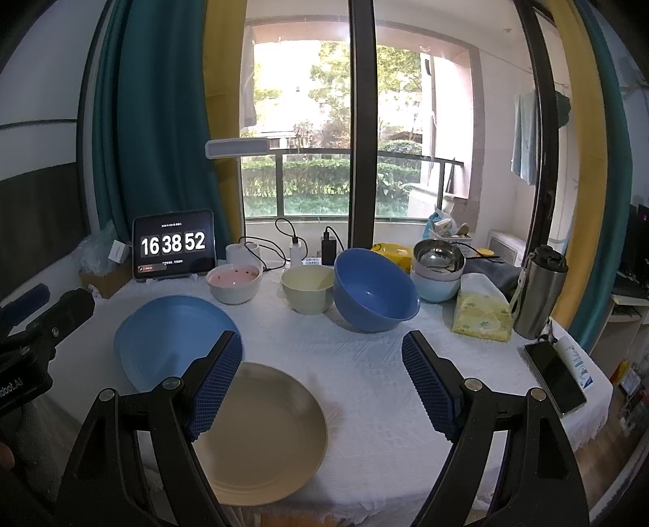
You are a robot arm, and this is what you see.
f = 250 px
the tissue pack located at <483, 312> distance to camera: 38.4 centimetres
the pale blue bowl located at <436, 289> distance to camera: 47.0 centimetres
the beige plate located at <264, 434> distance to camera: 24.3 centimetres
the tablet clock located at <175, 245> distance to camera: 59.8 centimetres
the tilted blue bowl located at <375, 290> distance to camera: 48.1 centimetres
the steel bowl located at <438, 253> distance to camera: 52.2 centimetres
